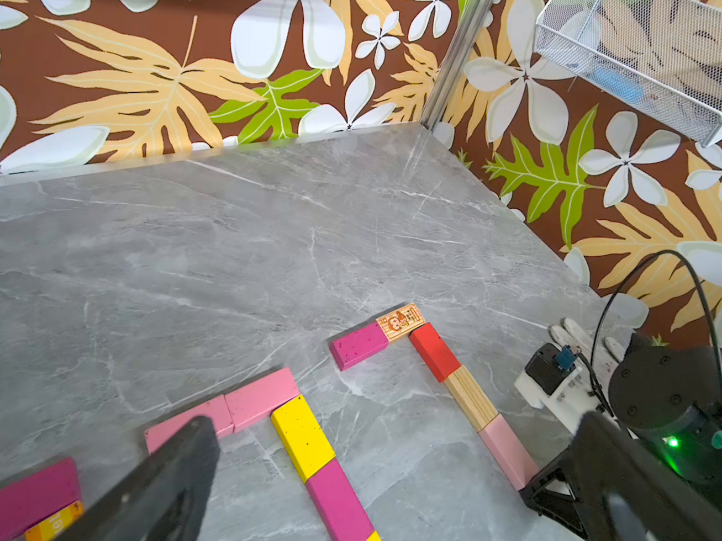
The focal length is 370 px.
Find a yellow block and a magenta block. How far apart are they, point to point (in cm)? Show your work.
Yellow block: at (310, 450), depth ≈ 32.2 cm
Magenta block: at (339, 508), depth ≈ 30.3 cm
Offset across the image ≈ 4.4 cm
Depth offset = 32.2 - 30.3 = 1.9 cm
Straight-line distance = √(offset across the image² + depth offset²) = √(4.4² + 1.9²) = 4.8 cm
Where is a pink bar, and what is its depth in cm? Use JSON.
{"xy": [254, 399], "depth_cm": 33.4}
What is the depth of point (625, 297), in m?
0.666
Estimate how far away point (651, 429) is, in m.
0.225
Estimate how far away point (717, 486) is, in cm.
22.1
